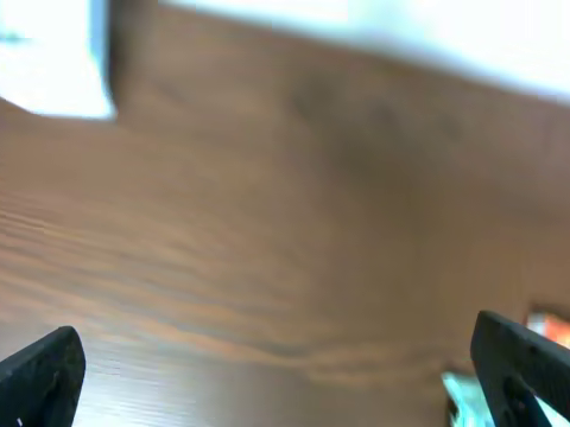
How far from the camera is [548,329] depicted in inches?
15.17

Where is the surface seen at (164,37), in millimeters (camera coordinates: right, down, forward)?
(-129, -189, 404)

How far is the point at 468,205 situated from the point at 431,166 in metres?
0.057

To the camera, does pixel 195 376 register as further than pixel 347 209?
No

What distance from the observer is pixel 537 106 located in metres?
0.460

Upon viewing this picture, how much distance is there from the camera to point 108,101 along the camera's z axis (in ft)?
1.245

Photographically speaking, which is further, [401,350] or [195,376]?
[401,350]

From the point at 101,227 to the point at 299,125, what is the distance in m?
0.223

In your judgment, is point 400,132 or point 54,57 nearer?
point 54,57

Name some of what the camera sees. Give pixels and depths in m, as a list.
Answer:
- scanner (35, 52): 0.304 m

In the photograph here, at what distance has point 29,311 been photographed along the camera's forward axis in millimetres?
332

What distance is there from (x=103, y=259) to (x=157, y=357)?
0.103 m

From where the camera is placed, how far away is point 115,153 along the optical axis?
0.371 metres

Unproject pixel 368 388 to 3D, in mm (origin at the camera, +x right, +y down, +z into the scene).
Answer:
(79, 165, 366)

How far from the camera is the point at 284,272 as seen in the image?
37.5cm

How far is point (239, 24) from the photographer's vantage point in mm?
420

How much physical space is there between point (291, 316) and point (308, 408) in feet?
0.275

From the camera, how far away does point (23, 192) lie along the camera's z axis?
0.351 meters
